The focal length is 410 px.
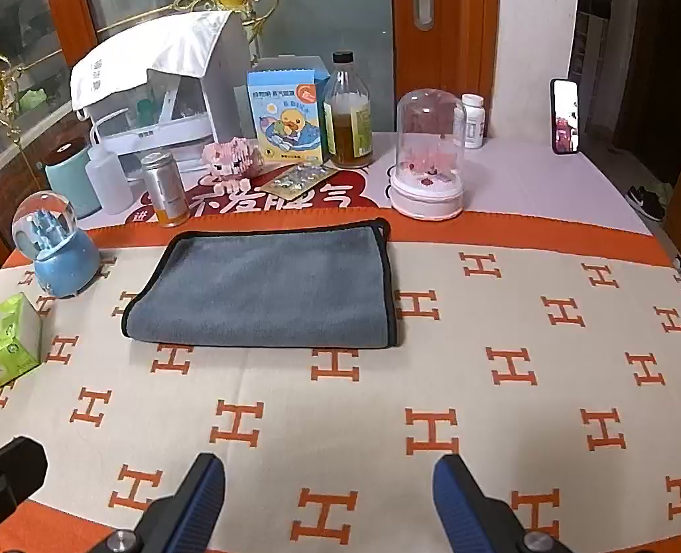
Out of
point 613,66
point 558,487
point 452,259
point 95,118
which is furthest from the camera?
point 613,66

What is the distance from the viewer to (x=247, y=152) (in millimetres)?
615

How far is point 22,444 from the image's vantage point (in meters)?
0.08

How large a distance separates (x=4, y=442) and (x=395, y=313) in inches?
18.43

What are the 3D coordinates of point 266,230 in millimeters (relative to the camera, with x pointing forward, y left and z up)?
(548, 99, 65)

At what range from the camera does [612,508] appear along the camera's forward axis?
24.8cm

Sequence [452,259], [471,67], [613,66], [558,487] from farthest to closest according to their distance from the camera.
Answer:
[613,66], [471,67], [452,259], [558,487]

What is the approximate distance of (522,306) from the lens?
0.42m

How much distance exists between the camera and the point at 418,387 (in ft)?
1.17

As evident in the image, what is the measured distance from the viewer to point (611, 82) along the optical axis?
2.46m

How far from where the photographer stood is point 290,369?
37.7 centimetres

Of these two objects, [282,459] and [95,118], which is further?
[95,118]

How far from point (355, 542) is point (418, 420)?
12.0 centimetres

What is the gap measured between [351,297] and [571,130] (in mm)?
646

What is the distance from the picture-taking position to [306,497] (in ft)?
0.93

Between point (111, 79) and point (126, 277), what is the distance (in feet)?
1.19

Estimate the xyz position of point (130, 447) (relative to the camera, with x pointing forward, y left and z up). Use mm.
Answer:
(319, 199, -153)

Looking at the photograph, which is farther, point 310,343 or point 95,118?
point 95,118

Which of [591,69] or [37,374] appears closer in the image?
[37,374]

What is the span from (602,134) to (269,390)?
3506 millimetres

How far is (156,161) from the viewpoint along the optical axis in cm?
51.6

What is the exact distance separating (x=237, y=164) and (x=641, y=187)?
98.39 inches

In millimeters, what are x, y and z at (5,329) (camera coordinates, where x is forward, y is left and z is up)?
(371, 410, -42)
